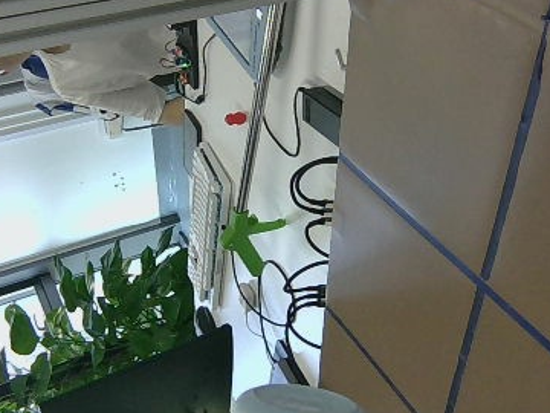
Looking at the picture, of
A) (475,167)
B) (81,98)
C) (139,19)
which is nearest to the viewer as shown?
(139,19)

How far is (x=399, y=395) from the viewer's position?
2.780 ft

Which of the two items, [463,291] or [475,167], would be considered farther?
[463,291]

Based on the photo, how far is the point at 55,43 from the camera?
54.4cm

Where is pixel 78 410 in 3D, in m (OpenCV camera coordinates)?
(-0.293, 0.304, 1.062)

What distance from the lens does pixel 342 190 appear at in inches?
32.53

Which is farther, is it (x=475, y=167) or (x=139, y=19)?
(x=475, y=167)

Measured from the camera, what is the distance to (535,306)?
0.594 meters

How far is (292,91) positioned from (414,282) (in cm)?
38.9

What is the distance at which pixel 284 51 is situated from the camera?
1.005 m

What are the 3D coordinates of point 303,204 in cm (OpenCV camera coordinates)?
(4.1, -0.4, 103.4)

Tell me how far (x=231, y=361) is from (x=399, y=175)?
596mm

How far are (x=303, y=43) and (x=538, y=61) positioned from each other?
1.569ft

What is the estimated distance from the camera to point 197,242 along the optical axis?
1574 millimetres

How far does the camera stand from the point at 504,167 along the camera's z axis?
0.578 m

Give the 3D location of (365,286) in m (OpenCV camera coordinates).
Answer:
(0.107, 0.094, 0.844)

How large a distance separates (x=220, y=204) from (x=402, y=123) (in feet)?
2.421

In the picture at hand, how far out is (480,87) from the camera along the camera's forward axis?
57.6cm

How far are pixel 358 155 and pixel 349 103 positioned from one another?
0.057 meters

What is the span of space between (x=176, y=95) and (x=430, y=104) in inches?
49.35

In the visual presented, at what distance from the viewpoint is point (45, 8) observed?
20.62 inches

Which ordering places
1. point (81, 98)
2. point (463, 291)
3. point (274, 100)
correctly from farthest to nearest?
point (81, 98) > point (274, 100) > point (463, 291)
